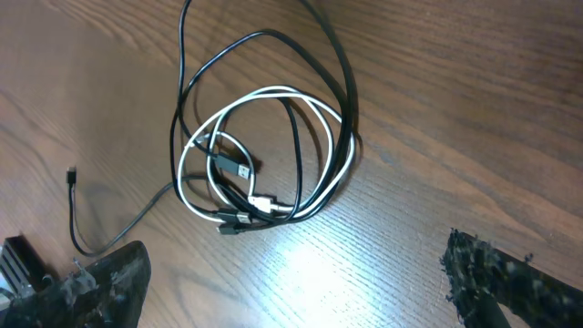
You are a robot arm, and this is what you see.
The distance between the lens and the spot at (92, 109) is 43 centimeters.
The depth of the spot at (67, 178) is 45 centimeters.
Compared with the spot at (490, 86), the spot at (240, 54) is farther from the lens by 10 centimeters.
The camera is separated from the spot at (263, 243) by 29 centimeters.
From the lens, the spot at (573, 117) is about 18 centimeters away.
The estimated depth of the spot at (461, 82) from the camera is 21 centimeters.
